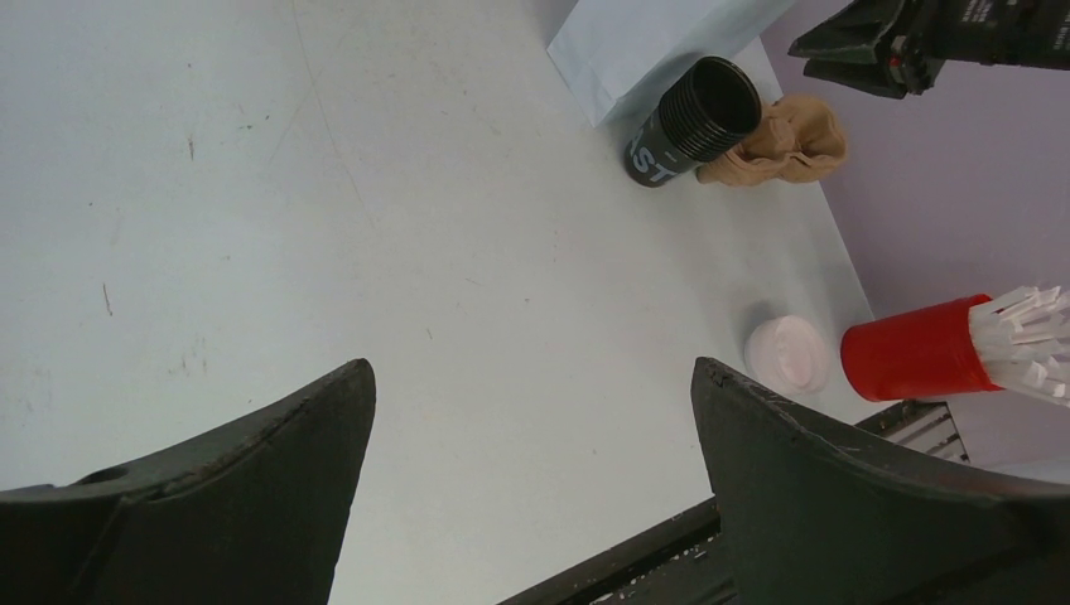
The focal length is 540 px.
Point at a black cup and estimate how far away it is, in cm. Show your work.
Location: (703, 119)
Edges: (661, 99), (717, 155)
Size in the image = √((717 - 661)² + (155 - 99)²) = 79 px
True size ≈ 8.1 cm
Distance = focal length · true size / size in the image = 540 · 8.1 / 79 = 55.4 cm
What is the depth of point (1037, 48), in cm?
36.4
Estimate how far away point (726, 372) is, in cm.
12.6
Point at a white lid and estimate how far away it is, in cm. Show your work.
Location: (789, 358)
Edges: (775, 319), (800, 393)
Size in the image = √((800 - 775)² + (393 - 319)²) = 78 px
True size ≈ 9.1 cm
Distance = focal length · true size / size in the image = 540 · 9.1 / 78 = 63.0 cm
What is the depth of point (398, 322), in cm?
48.0
